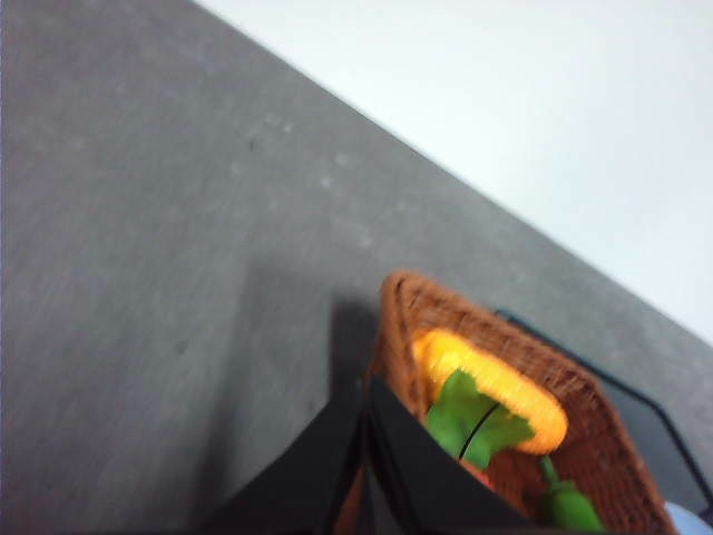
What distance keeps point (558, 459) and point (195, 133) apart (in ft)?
1.21

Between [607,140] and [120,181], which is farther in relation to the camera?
[607,140]

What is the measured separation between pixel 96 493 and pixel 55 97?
26.6 centimetres

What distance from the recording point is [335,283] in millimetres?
382

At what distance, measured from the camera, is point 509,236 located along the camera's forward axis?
0.76 meters

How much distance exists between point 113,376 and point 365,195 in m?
0.36

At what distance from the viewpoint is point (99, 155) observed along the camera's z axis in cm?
32.0

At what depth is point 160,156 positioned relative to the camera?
0.36 meters

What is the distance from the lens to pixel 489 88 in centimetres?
73.8

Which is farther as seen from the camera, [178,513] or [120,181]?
[120,181]

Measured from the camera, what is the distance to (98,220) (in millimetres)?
281

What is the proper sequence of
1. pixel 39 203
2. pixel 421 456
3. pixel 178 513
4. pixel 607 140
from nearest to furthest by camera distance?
pixel 421 456 → pixel 178 513 → pixel 39 203 → pixel 607 140

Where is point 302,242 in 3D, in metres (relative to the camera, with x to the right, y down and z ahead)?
(-0.053, -0.019, 0.394)

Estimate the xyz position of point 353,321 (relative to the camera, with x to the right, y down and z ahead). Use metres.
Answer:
(-0.012, 0.039, 0.360)

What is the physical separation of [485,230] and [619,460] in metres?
0.42

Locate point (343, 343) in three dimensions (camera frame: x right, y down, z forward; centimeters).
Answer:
(-1.8, 5.1, 33.6)

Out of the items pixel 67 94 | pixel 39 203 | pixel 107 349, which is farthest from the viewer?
pixel 67 94

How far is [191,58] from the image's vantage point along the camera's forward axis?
0.51 meters

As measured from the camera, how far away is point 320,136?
1.887ft

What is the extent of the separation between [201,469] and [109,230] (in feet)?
0.47

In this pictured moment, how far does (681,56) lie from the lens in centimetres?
71.6

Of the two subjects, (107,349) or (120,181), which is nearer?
(107,349)
